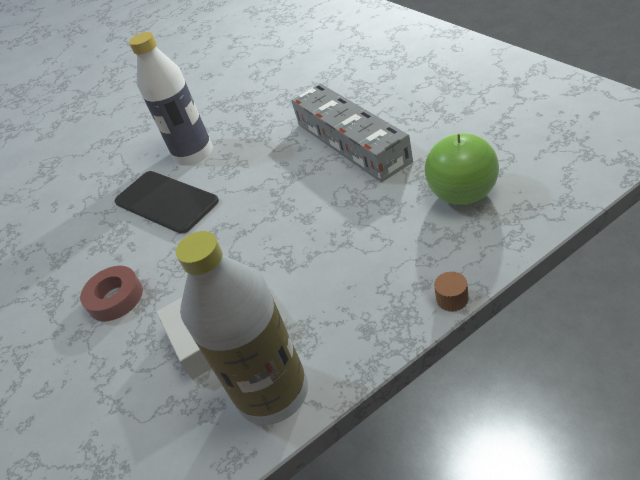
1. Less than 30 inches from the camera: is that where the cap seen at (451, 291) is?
Yes.
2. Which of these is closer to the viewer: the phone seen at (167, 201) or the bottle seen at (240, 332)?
The bottle.
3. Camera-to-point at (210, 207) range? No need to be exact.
30 inches.
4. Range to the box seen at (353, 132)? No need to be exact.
29 inches.
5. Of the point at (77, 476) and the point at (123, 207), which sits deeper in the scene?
The point at (123, 207).
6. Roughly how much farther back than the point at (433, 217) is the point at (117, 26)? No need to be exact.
23 inches.
